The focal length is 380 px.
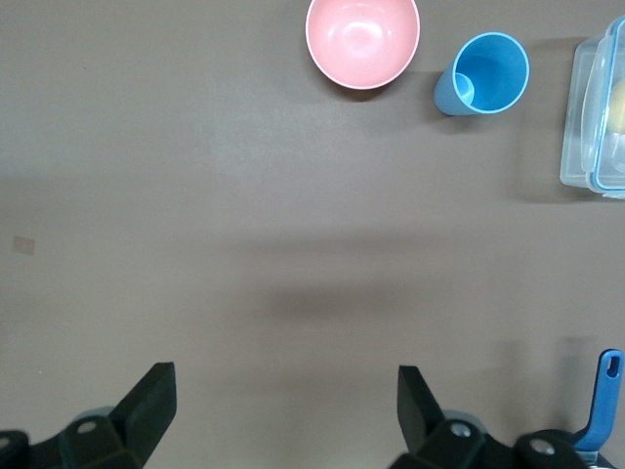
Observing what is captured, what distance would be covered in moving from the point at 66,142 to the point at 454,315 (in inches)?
23.50

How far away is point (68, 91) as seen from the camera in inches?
19.54

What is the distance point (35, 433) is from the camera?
0.58 m

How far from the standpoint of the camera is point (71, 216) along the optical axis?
52.3cm

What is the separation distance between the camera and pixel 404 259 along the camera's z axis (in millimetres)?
542

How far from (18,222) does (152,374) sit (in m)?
0.53

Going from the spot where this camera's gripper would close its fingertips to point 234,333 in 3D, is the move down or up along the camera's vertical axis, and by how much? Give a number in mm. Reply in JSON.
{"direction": "down", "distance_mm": 84}

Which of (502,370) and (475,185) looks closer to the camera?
(475,185)

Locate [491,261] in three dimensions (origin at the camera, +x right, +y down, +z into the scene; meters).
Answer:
(0.256, 0.037, 0.545)

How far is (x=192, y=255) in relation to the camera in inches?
21.06

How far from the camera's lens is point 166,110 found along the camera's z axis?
50.3cm

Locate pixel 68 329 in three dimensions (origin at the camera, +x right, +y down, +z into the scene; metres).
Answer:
(-0.363, 0.138, 0.551)

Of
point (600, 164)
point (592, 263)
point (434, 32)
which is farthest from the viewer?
point (592, 263)

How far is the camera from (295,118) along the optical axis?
1.663 ft

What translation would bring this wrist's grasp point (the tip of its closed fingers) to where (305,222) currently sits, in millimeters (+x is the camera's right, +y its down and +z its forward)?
(-3, -79, 366)

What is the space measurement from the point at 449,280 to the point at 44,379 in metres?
0.62

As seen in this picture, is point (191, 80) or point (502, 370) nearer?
point (191, 80)

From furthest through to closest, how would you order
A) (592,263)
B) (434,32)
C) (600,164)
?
(592,263)
(434,32)
(600,164)

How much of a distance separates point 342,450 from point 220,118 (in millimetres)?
532

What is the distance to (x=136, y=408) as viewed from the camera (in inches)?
4.60

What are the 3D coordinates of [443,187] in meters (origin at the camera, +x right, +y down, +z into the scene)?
(0.180, -0.068, 0.526)

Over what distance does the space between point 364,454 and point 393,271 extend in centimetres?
30.2

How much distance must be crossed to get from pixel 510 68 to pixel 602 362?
381 millimetres

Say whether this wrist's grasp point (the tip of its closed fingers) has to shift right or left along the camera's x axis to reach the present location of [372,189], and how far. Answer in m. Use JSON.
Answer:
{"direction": "right", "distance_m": 0.091}

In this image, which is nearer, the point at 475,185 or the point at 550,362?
the point at 475,185

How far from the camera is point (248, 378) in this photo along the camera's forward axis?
569 mm

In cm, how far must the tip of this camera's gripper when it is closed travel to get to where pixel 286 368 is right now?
42.8
